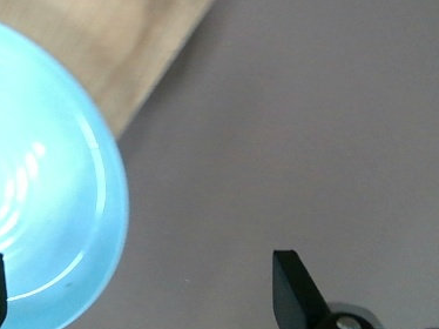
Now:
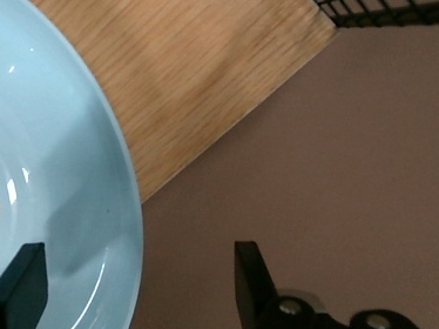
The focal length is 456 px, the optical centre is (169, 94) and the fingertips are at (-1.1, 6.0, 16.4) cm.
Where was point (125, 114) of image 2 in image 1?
[90, 80]
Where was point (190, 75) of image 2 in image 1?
[126, 43]
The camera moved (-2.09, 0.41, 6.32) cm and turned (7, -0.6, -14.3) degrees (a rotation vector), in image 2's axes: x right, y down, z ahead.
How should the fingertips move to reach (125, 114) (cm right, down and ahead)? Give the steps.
Same point in image 1: (90, 80)
Lens distortion: small
Corrected for the turn = (90, 80) rotated by (-7, 0.6, 14.3) degrees = (94, 117)
Parallax in x = 94 − 125 = -31 px
Pixels from centre = 94 − 169 = -75 px
Depth = (focal length × move right − pixels from centre × move ahead) ÷ parallax = (456 × (-2.09) − (-75) × 6.32) ÷ (-31) = (-953.04 − (-474)) ÷ (-31) = -479.04 ÷ (-31) = 15.5 cm
Right of the camera = (x − centre x) × depth ÷ focal length = (125 − 169) × 15.5 ÷ 456 = -1.5 cm
Down from the camera = (y − centre y) × depth ÷ focal length = (114 − 94) × 15.5 ÷ 456 = 0.7 cm
Offset = (right, down, depth) − fingertips = (-1.5, 0.7, 15.5) − (-1.1, 6.0, 16.4) = (-0.4, -5.3, -0.9) cm
Is that point where the fingertips would close? no
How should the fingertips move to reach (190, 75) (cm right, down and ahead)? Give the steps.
Same point in image 1: (126, 43)
Lens distortion: small
Corrected for the turn = (126, 43) rotated by (-7, 0.6, 14.3) degrees = (138, 90)
Parallax in x = 138 − 190 = -52 px
Pixels from centre = 138 − 169 = -31 px
Depth = (focal length × move right − pixels from centre × move ahead) ÷ parallax = (456 × (-2.09) − (-31) × 6.32) ÷ (-52) = (-953.04 − (-195.92)) ÷ (-52) = -757.12 ÷ (-52) = 14.6 cm
Right of the camera = (x − centre x) × depth ÷ focal length = (190 − 169) × 14.6 ÷ 456 = 0.7 cm
Down from the camera = (y − centre y) × depth ÷ focal length = (75 − 94) × 14.6 ÷ 456 = -0.6 cm
Offset = (right, down, depth) − fingertips = (0.7, -0.6, 14.6) − (-1.1, 6.0, 16.4) = (1.8, -6.6, -1.8) cm
Is that point where the fingertips would close? no
